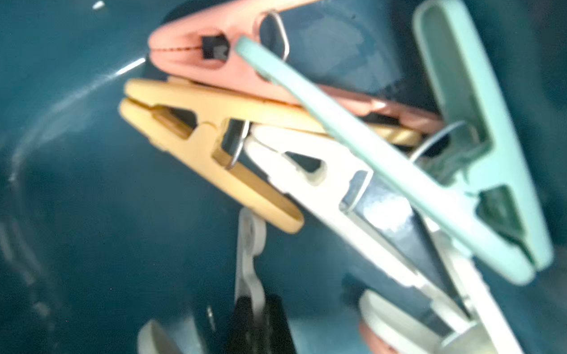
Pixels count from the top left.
### please estimate depth for pixel (270, 327)
A) 2 in
B) 3 in
B) 3 in

### What's the distance to the pale grey-white clothespin at (248, 244) from the camera position?
A) 8 in
B) 4 in
C) 6 in
B) 4 in

### Tell me which of pixel (92, 10) and pixel (422, 242) is more distant from the lens.
A) pixel (92, 10)
B) pixel (422, 242)
B) pixel (422, 242)

